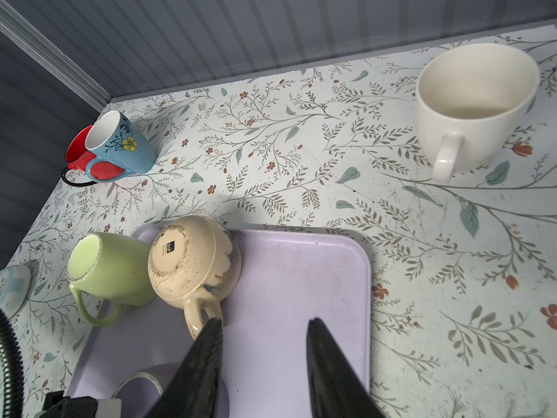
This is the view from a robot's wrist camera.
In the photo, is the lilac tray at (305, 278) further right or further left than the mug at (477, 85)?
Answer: left
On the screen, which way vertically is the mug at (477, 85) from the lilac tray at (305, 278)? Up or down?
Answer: up
